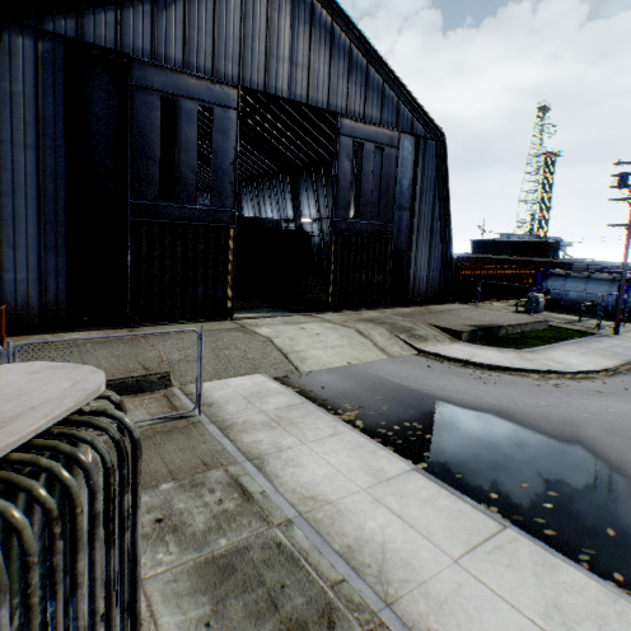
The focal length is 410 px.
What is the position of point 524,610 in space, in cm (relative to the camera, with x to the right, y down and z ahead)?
(253, 354, 534)

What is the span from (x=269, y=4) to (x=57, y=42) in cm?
930

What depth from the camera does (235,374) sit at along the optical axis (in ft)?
42.6

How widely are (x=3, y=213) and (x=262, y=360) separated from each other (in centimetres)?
1028

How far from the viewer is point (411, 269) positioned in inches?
1024

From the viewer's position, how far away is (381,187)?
75.7 feet

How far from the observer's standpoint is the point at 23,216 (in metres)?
13.8

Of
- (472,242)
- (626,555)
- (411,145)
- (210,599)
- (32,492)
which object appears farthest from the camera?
(472,242)

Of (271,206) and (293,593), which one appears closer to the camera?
(293,593)

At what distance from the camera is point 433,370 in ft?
50.6

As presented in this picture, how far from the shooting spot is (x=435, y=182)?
26.0 meters

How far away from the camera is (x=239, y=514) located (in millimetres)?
6647

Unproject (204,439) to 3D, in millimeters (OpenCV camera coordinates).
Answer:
(-2396, 2620, 8891)

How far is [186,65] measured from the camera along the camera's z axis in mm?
15888

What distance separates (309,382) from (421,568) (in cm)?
782

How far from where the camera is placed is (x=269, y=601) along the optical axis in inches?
204

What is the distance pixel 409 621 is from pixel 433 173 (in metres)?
25.1

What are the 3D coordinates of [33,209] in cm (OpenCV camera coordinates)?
(-1003, -381, 1388)

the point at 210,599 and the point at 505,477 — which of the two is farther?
the point at 505,477

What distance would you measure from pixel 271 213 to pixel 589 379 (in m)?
35.6

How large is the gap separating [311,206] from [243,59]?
2162cm

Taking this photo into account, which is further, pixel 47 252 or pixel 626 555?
pixel 47 252

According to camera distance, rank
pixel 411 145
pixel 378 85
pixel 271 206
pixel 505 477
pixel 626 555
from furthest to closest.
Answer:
1. pixel 271 206
2. pixel 411 145
3. pixel 378 85
4. pixel 505 477
5. pixel 626 555
